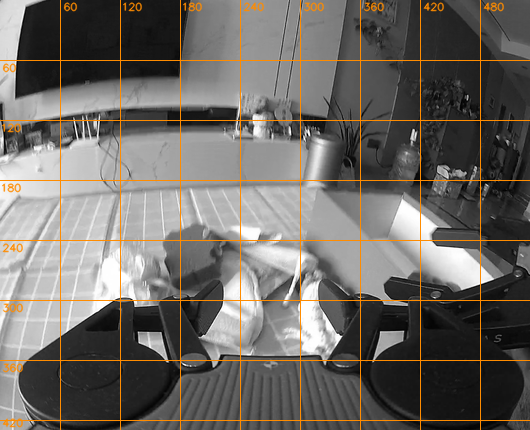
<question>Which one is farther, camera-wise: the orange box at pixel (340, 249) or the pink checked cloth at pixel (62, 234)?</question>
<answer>pink checked cloth</answer>
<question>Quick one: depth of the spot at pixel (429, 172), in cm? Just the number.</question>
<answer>232.8</answer>
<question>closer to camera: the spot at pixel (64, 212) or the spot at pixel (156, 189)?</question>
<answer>spot at pixel (64, 212)</answer>
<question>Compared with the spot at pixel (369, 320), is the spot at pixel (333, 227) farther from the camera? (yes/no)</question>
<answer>yes</answer>
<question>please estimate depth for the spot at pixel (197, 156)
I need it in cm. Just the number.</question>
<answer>153.3</answer>
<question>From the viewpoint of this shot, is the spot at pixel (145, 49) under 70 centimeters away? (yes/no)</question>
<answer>no</answer>
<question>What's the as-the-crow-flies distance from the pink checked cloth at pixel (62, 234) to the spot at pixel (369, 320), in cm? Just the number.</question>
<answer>53.3</answer>
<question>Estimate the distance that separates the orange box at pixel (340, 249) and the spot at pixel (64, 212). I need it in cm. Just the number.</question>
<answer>56.9</answer>
